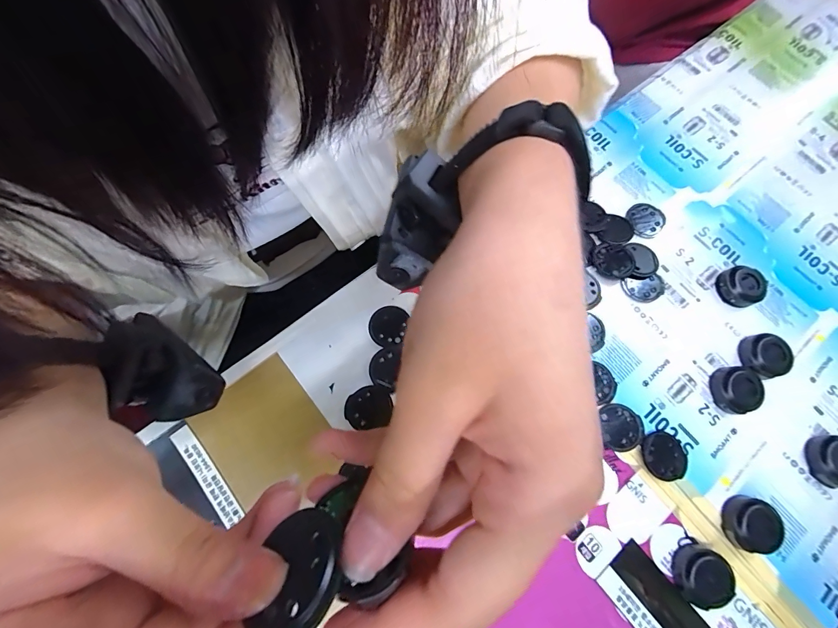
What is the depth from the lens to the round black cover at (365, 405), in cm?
24.3
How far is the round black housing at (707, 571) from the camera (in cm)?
21.8
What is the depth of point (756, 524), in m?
0.220
